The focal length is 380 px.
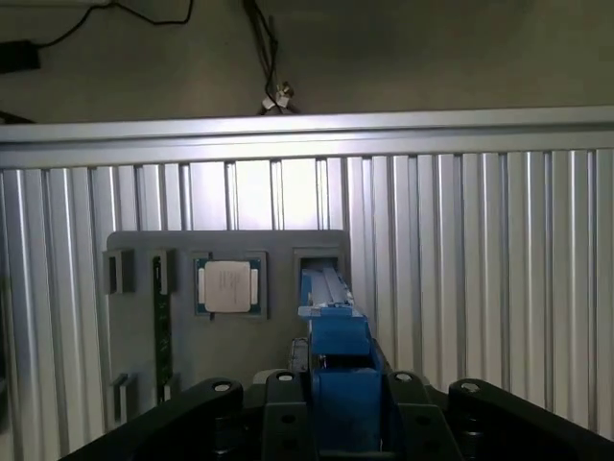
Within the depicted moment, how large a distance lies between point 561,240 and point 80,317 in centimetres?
43.1

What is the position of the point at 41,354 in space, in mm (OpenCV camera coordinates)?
(-232, 105, 327)

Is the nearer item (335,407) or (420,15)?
(335,407)

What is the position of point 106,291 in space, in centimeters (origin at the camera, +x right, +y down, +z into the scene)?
(-15.9, 4.5, 29.8)

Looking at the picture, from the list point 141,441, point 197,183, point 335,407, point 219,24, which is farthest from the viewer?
point 219,24

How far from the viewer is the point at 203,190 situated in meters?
0.33

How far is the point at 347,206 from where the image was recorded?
0.33m

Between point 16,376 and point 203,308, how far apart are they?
18.2 cm

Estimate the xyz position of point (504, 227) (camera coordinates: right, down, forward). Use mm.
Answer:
(176, -7, 334)

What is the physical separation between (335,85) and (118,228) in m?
0.96

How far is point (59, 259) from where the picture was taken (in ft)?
1.06

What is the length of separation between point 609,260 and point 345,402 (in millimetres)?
347

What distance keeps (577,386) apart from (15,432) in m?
0.50

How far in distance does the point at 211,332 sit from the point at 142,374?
2.75 inches

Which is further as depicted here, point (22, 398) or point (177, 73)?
point (177, 73)

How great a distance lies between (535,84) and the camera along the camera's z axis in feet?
3.77

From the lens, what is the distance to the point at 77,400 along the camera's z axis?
1.080ft

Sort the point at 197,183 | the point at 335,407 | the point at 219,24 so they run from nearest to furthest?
the point at 335,407, the point at 197,183, the point at 219,24

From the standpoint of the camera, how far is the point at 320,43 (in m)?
1.13

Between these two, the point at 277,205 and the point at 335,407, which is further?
the point at 277,205

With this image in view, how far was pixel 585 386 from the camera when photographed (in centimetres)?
33.8

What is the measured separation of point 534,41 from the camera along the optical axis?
114.6 centimetres

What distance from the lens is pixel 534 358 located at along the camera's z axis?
13.23 inches
